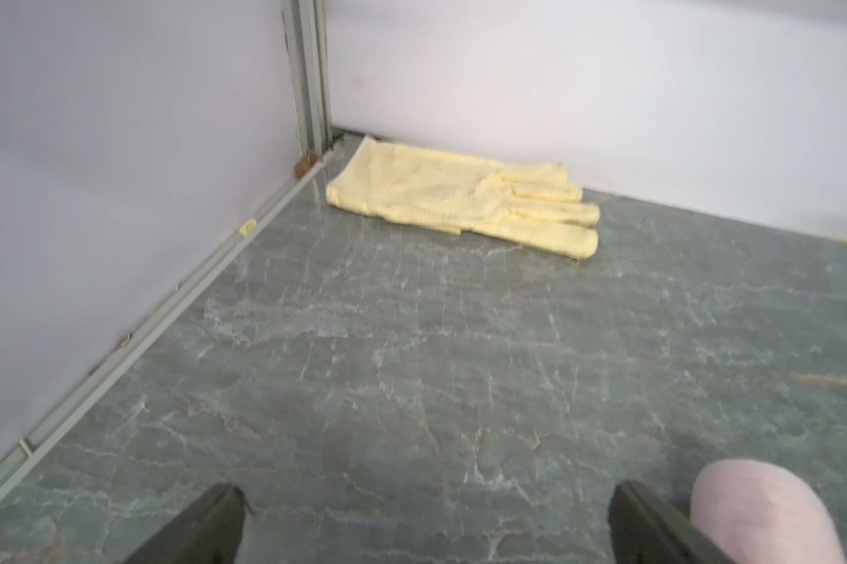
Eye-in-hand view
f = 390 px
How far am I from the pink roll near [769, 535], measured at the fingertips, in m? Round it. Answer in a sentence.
The Euclidean distance from the gripper fingertips to the pink roll near [769, 535] is 0.15 meters.
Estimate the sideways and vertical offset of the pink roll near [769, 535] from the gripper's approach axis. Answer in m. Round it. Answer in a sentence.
In the gripper frame, pointing the fingers straight at the pink roll near [769, 535] calls for a shift of 0.13 meters right and 0.06 meters down.
